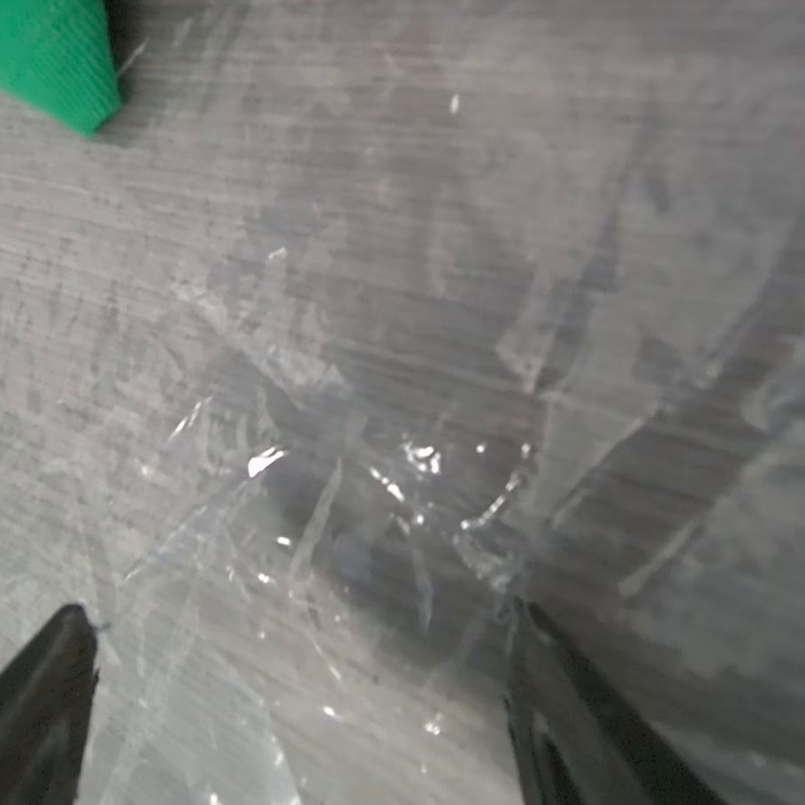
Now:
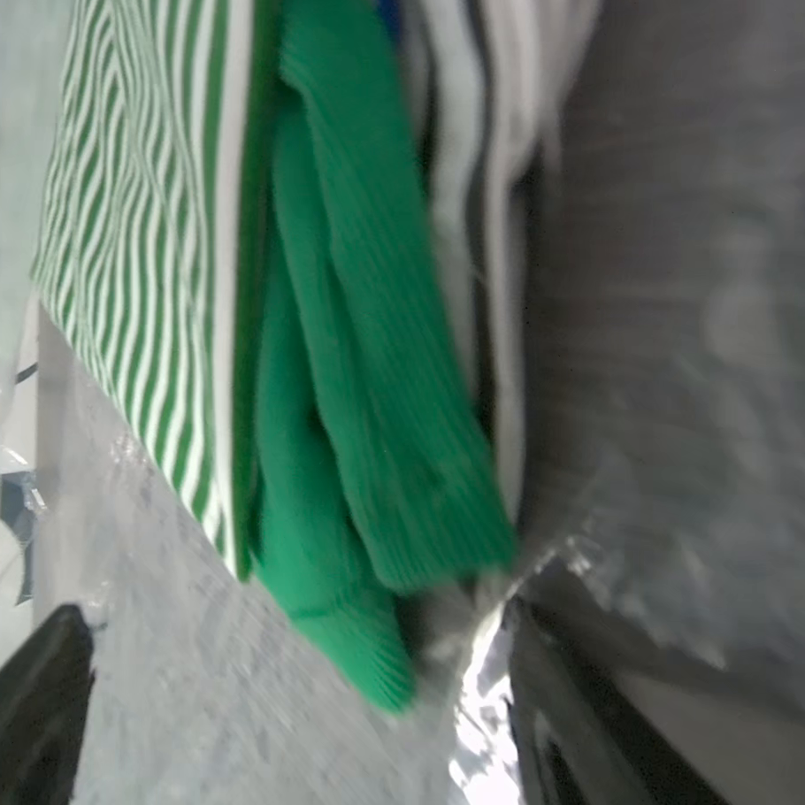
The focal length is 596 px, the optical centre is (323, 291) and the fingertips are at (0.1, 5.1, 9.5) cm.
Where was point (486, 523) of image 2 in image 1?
out of view
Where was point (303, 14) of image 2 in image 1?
out of view
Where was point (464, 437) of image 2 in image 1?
out of view
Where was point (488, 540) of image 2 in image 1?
out of view
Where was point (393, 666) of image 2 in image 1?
[101, 77]
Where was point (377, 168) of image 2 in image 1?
out of view
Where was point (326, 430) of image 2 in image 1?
out of view
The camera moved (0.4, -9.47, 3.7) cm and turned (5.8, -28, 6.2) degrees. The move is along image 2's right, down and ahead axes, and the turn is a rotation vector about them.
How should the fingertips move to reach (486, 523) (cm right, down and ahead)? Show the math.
In image 1: out of view, so can't triangulate
Depth by eye: about 8.7 cm
Right of the camera: about 2.4 cm
Down from the camera: about 3.1 cm
Offset = (right, down, depth) - fingertips = (2.4, 3.1, 8.7) - (0.1, 5.1, 9.5) = (2.3, -2.0, -0.8) cm
Is that point where the fingertips would close? no
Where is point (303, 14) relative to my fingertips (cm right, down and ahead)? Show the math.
In image 1: out of view, so can't triangulate
Depth by eye: about 8.7 cm
Right of the camera: about -0.3 cm
Down from the camera: about -3.7 cm
Offset = (right, down, depth) - fingertips = (-0.3, -3.7, 8.7) - (0.1, 5.1, 9.5) = (-0.4, -8.8, -0.8) cm
Is that point where the fingertips would close? no
